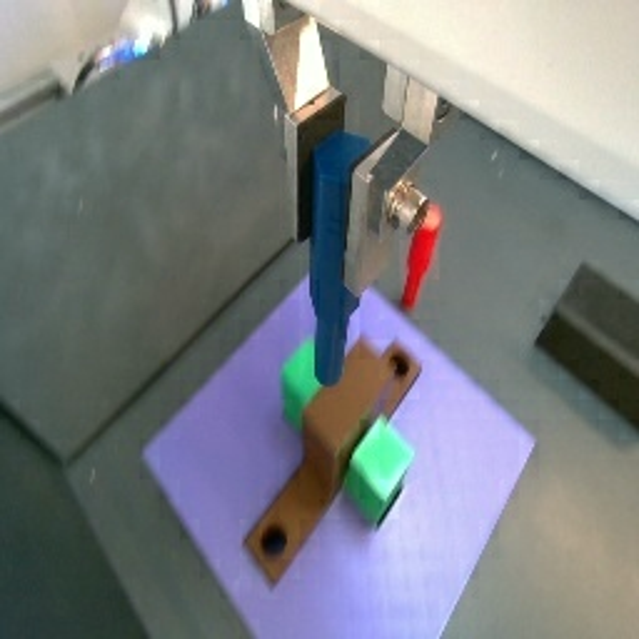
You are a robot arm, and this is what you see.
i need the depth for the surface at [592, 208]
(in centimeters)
52.3
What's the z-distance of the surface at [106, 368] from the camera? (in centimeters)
37.7
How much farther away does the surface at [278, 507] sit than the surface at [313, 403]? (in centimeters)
4.0
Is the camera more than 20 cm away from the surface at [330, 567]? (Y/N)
Y
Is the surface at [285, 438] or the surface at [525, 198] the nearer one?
surface at [285, 438]
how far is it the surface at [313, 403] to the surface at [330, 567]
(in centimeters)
10.0
